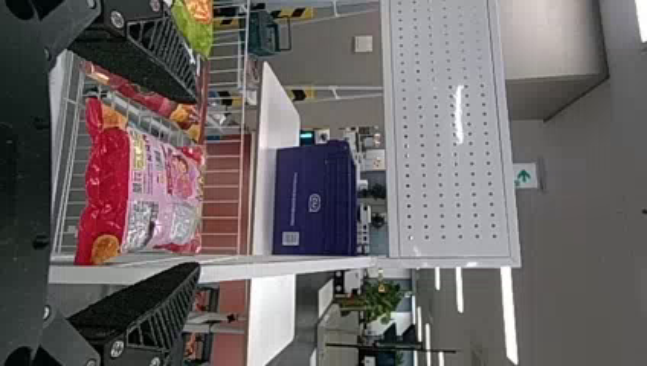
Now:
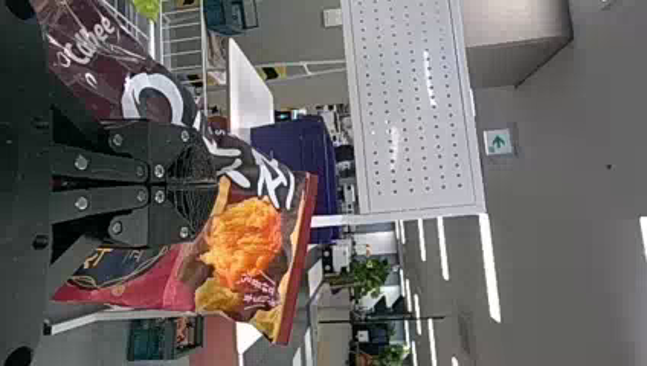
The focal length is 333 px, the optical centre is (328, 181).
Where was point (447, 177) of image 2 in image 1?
[482, 226]
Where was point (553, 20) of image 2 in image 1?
[587, 58]
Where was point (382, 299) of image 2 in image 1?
[392, 326]
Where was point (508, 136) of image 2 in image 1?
[535, 171]
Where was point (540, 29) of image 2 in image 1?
[575, 66]
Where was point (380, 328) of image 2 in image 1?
[388, 356]
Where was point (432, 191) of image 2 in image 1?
[465, 239]
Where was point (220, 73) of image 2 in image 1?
[251, 93]
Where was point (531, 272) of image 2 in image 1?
[554, 314]
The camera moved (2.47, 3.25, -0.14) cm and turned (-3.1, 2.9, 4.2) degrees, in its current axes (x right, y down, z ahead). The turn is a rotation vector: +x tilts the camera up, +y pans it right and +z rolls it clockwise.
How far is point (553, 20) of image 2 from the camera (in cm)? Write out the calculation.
Match in image 1: (587, 58)
Lens distortion: small
With the camera's turn undone = (587, 58) rotated by (3.1, -2.9, -4.2) degrees = (556, 24)
Shift in y = 24 − 20 = 4 px, too small to triangulate
Estimated depth ≈ 214.8 cm
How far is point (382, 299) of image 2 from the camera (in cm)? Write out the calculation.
Match in image 1: (392, 326)
Lens distortion: small
With the camera's turn undone = (392, 326) rotated by (3.1, -2.9, -4.2) degrees = (383, 300)
Shift in x = 383 − 382 = 1 px, too small to triangulate
Estimated depth ≈ 797.8 cm
